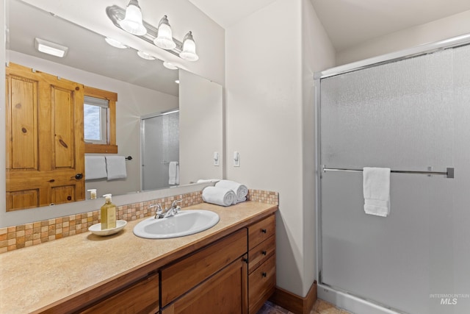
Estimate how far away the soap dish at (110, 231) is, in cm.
102.9
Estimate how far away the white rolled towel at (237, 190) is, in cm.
175.1
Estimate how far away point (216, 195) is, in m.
1.640
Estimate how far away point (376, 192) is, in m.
1.487
